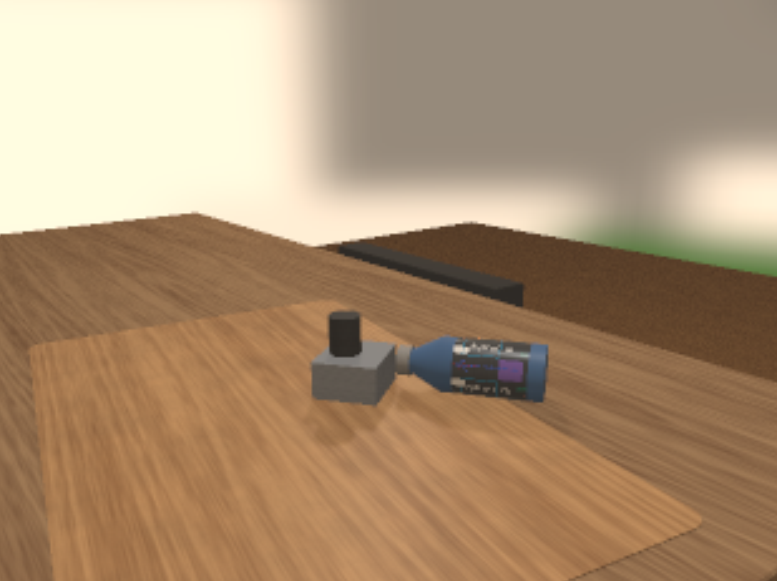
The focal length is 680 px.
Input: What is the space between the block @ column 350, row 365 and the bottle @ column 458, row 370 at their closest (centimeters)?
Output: 0.8
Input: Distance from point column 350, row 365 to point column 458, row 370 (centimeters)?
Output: 10.2
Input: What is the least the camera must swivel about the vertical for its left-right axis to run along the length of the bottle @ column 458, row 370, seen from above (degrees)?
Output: 16
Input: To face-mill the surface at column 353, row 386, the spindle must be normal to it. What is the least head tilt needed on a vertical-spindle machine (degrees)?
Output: 90
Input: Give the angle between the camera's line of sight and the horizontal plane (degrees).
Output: 15
